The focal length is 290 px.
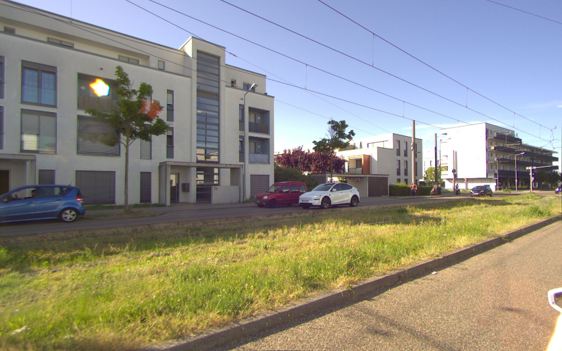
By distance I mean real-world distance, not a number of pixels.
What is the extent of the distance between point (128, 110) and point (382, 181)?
98.9 ft

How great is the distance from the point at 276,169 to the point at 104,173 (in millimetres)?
16212

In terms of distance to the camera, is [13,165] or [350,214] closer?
[350,214]

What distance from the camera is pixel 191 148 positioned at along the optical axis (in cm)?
2348

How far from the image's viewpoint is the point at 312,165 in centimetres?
4019

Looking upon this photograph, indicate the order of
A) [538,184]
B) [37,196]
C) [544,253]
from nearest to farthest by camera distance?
[544,253]
[37,196]
[538,184]

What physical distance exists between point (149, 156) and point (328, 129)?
14.1 meters

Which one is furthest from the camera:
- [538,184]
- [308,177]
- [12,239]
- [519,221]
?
[538,184]

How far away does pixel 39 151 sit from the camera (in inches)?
689

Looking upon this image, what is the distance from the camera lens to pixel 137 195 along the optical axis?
20960 millimetres

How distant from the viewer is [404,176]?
4644 centimetres

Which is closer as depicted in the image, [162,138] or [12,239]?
[12,239]

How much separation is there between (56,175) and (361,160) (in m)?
34.4

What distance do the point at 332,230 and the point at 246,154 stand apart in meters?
19.2

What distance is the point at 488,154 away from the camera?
74.4 metres

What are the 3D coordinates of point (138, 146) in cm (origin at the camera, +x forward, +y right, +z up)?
(2118, -1062, 224)

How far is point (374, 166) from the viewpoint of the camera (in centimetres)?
4107

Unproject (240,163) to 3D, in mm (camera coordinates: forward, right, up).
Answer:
(22755, -3376, 1042)

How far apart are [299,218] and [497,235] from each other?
253 inches

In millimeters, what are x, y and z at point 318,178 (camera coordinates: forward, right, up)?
(30737, 3715, -87)

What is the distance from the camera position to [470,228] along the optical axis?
754cm

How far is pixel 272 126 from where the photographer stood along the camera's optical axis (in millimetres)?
29022

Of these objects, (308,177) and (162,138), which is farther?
(308,177)
